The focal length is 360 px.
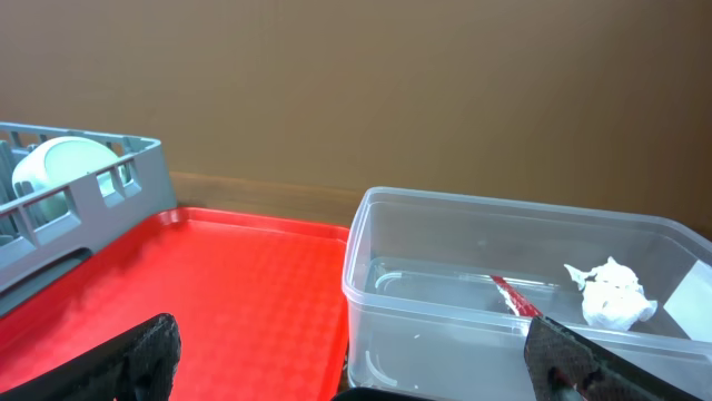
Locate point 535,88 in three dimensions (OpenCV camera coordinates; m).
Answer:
(0.267, -0.161, 0.522)

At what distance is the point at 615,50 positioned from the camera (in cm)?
48.6

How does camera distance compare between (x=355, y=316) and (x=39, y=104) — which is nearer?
(x=355, y=316)

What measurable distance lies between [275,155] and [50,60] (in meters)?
0.427

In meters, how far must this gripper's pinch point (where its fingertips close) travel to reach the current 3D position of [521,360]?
0.194

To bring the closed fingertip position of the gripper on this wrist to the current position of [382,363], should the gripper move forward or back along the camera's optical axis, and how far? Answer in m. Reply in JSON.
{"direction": "forward", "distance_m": 0.174}

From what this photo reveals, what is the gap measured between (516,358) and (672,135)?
496 millimetres

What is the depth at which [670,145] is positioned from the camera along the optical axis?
52.5cm

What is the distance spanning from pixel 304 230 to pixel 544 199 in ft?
1.307

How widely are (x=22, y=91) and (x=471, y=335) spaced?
2.820 feet

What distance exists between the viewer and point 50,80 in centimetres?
64.3

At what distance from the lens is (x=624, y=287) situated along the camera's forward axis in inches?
13.54

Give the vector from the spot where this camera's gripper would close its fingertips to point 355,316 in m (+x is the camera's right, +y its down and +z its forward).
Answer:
(0.002, 0.044, 0.148)

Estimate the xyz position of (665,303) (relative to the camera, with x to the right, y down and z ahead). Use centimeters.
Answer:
(30.4, 10.1, 34.7)

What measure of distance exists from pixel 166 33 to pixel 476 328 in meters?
0.618

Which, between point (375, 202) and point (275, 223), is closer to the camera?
point (375, 202)

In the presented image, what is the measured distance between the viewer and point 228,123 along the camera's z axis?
2.042 ft

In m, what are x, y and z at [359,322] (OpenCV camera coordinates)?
(0.005, 0.083, 0.245)

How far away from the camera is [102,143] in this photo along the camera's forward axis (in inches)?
20.72

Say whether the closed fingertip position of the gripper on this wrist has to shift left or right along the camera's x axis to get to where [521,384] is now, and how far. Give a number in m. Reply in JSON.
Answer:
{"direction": "right", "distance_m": 0.119}

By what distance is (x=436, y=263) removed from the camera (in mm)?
423

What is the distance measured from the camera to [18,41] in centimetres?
62.0

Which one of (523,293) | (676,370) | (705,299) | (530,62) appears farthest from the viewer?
(530,62)

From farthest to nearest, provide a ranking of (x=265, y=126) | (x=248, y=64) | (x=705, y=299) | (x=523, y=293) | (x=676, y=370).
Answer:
(x=265, y=126) > (x=248, y=64) > (x=523, y=293) > (x=705, y=299) > (x=676, y=370)

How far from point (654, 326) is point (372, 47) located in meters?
0.476

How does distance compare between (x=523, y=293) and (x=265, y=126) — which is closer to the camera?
(x=523, y=293)

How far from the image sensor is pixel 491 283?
1.329 feet
